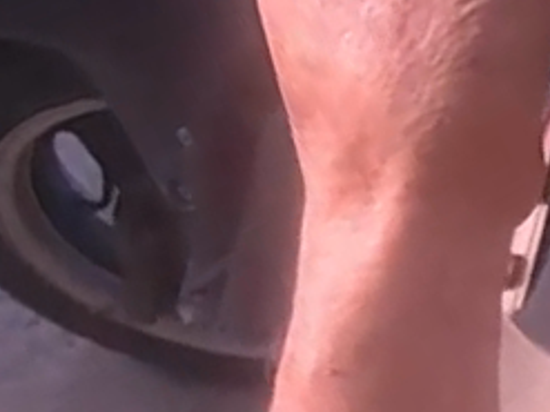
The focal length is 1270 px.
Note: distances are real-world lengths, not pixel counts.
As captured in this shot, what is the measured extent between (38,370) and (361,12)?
78.3 cm

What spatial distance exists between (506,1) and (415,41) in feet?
0.064

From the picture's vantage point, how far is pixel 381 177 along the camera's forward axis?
0.255m

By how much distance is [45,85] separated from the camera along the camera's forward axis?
2.221 ft

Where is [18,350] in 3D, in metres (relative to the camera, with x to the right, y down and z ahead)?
(-0.193, 0.110, 0.995)

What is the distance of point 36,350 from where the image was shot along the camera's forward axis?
39.26 inches

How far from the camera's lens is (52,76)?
0.668 metres

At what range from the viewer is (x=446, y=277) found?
26.8 centimetres

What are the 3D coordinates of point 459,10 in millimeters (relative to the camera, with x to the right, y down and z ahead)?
(35, -38, 242)

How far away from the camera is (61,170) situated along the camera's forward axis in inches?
32.42

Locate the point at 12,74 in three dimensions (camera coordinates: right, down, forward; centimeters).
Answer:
(-13.5, -6.8, 68.1)

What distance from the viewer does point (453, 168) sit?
255mm

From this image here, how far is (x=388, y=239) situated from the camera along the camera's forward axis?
258 millimetres

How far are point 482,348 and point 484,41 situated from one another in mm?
83

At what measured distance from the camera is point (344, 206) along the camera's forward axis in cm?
26.4
